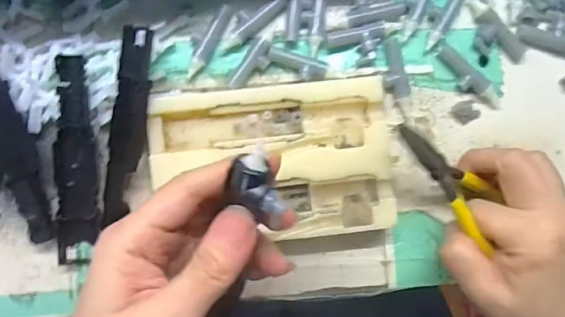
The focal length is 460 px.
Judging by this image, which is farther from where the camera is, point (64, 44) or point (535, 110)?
point (535, 110)

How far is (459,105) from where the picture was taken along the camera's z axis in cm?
29.3

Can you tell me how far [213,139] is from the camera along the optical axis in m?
0.273

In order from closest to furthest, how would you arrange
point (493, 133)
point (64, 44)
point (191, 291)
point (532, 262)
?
point (191, 291) → point (532, 262) → point (64, 44) → point (493, 133)

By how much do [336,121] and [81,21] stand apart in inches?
6.43

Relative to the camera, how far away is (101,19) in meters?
0.273

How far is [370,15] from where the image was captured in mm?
286

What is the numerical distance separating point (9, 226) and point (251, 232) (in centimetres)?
17.5

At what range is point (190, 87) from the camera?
28.2 centimetres

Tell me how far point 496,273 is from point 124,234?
190 mm

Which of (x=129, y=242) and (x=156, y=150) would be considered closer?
(x=129, y=242)

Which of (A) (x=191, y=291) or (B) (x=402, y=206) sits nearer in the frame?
(A) (x=191, y=291)

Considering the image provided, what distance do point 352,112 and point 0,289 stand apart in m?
0.232

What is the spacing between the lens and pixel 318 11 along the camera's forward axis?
11.08 inches

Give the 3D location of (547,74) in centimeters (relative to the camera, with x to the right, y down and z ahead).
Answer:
(17.3, -5.5, 30.1)

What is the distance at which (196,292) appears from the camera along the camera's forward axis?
17.3 centimetres

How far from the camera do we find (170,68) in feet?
0.917

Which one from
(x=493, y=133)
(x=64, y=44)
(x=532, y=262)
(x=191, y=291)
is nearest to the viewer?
(x=191, y=291)

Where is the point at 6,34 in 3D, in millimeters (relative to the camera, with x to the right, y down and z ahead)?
(-162, -73, 269)

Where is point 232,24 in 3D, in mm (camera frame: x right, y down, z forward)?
(-31, -83, 284)

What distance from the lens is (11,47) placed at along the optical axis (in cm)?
26.4

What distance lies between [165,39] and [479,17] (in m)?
0.197

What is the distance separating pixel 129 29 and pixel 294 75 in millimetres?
100
